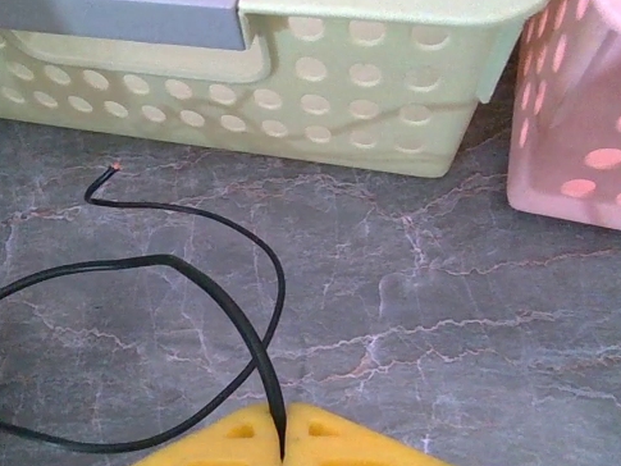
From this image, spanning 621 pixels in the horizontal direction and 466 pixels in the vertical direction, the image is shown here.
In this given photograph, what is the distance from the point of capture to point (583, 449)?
0.14 m

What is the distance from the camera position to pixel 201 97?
0.15 meters

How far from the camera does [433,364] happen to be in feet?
0.50

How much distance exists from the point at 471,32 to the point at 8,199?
174 mm

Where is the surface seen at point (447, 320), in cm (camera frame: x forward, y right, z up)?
(15.7, 4.2, -2.7)

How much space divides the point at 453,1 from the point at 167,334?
0.12 m

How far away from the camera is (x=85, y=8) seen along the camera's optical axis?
4.48 inches

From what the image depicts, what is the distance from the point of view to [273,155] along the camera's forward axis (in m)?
0.18

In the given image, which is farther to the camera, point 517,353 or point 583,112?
point 517,353

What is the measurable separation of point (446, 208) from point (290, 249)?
55 millimetres

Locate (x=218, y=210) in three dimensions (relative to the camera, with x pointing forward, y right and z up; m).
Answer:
(0.179, -0.033, 0.008)

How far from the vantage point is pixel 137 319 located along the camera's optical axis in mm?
164

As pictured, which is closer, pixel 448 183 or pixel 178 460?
pixel 178 460

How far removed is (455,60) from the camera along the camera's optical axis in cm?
11.9

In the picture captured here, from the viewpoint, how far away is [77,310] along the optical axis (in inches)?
6.54

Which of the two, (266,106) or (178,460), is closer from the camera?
(178,460)

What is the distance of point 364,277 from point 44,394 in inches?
4.33
